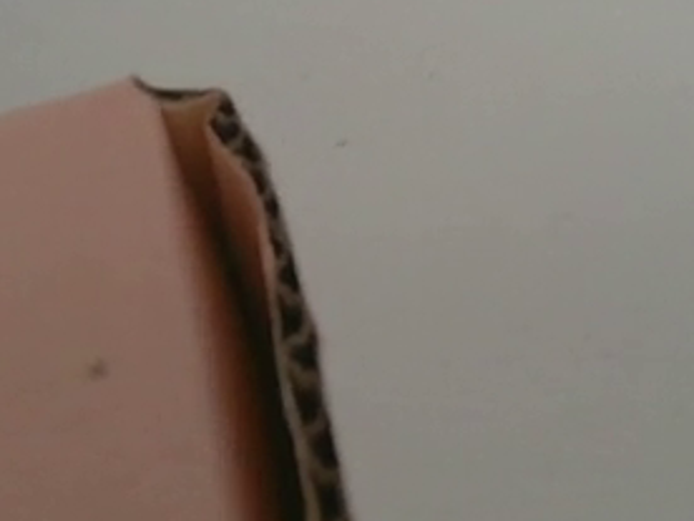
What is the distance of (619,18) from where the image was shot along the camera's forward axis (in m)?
0.23

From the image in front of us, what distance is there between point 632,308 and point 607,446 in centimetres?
2.9

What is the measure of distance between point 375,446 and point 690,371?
0.215ft

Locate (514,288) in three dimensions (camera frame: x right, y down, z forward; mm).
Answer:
(34, 6, 202)

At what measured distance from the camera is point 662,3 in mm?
228

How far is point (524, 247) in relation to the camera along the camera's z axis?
205mm

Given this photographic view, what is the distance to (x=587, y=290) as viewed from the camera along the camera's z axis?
20.3cm

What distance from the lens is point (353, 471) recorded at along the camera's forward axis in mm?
188

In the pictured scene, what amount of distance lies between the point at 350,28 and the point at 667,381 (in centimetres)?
10.2

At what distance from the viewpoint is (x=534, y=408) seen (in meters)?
0.19

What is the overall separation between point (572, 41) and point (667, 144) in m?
0.03

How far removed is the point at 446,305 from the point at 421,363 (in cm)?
1.3

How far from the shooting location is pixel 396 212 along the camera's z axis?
20.6 centimetres

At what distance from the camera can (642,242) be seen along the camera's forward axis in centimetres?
20.7

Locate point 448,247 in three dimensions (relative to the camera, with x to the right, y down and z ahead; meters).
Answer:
(0.021, -0.003, 0.204)

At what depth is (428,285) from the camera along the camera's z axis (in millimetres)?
201

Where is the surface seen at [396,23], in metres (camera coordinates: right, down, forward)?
(0.011, -0.054, 0.222)

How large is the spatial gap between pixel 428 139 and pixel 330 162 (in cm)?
2.2
